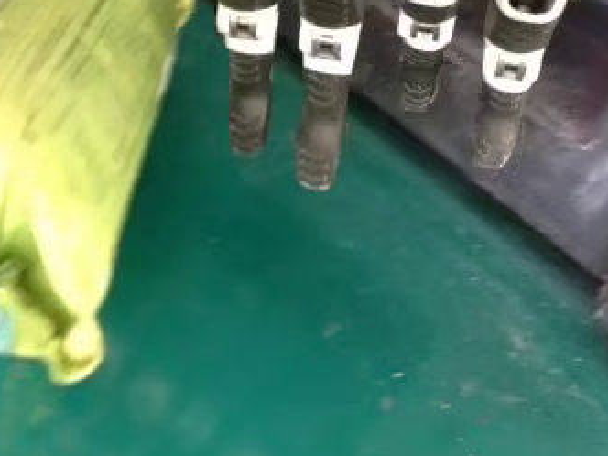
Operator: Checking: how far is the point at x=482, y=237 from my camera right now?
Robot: about 242 mm
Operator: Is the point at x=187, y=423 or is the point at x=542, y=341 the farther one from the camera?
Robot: the point at x=542, y=341
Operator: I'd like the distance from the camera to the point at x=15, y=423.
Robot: about 118 mm
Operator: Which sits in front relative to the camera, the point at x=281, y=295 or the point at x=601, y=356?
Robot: the point at x=281, y=295
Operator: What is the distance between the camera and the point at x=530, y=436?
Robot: about 169 mm
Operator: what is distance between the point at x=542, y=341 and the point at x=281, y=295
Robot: about 88 mm
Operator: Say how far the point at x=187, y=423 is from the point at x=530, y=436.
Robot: about 90 mm
